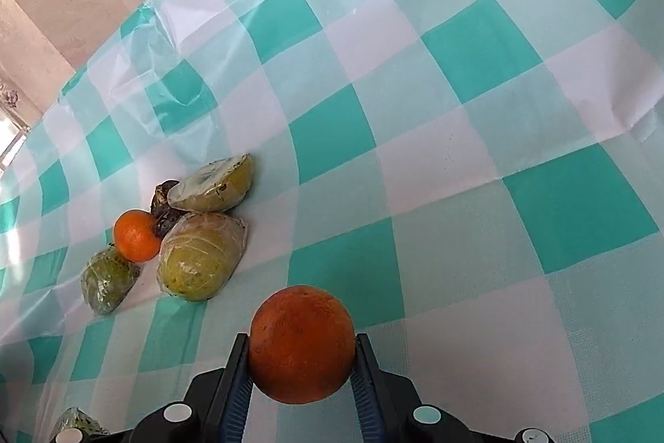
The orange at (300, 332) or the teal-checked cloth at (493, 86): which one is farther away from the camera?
The teal-checked cloth.

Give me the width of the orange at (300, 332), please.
3.2 centimetres.

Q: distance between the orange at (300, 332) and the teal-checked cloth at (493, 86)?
16.7 centimetres.

